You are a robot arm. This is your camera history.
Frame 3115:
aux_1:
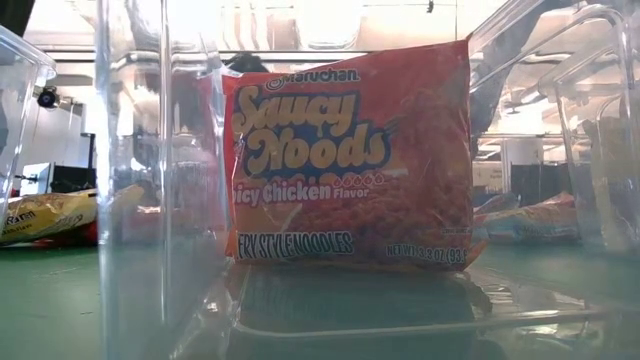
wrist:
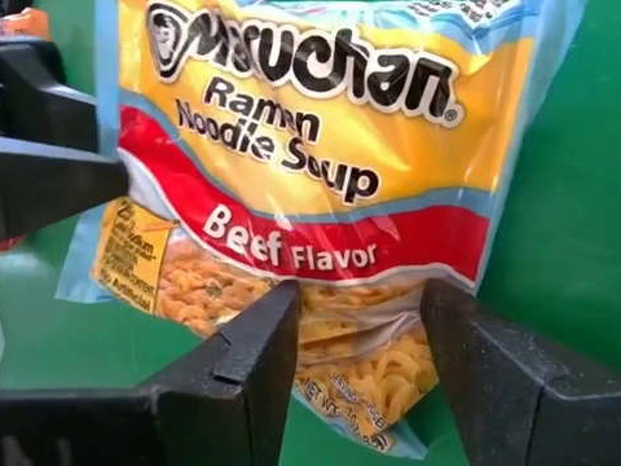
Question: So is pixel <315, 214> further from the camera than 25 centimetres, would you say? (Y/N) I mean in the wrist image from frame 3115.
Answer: N.

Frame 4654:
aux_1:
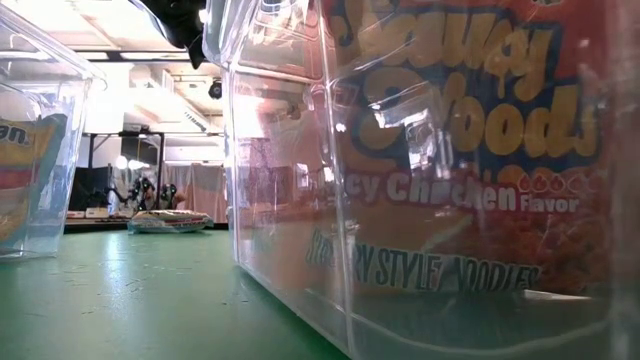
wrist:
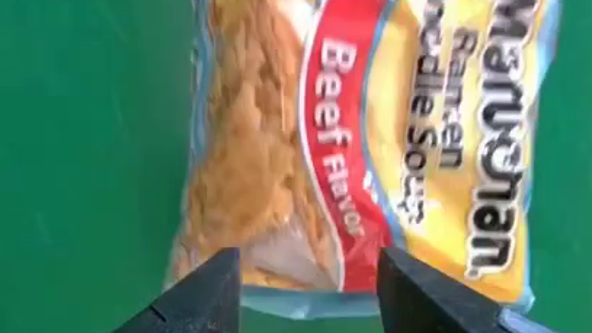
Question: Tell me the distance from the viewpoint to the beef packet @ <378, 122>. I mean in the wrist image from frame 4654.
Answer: About 12.6 centimetres.

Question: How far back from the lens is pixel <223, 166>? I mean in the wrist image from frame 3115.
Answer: About 11.5 centimetres from the camera.

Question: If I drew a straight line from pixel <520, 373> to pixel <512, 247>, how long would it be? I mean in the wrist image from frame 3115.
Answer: I'd say 3.3 centimetres.

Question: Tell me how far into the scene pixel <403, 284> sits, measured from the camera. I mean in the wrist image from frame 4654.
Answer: 8.9 centimetres from the camera.

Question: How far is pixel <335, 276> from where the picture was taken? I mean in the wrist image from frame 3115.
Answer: 10.3 centimetres or so.

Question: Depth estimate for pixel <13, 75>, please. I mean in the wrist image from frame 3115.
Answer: About 16.9 centimetres.

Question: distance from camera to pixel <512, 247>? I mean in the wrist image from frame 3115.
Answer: Depth: 8.7 centimetres.

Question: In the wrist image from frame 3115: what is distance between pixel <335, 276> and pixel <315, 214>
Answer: roughly 1.6 centimetres

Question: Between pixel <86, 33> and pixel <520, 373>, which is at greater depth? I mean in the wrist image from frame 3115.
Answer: Pixel <86, 33>, by depth.

